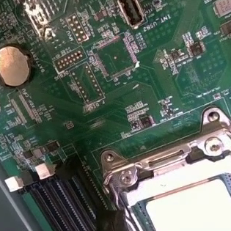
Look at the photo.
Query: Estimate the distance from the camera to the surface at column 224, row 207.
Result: 0.148 m
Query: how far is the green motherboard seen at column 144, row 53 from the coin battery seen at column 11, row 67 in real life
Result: 0.066 m
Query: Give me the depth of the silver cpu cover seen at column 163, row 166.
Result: 0.147 m
